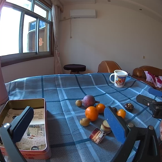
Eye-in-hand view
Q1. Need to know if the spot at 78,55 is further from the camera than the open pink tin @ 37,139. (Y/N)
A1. Y

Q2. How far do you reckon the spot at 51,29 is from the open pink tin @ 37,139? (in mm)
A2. about 2569 millimetres

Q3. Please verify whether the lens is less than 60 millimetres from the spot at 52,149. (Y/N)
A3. N

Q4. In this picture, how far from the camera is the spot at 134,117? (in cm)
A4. about 25 centimetres

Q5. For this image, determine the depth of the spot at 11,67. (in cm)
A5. about 93 centimetres

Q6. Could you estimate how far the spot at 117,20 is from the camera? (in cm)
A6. about 201 centimetres

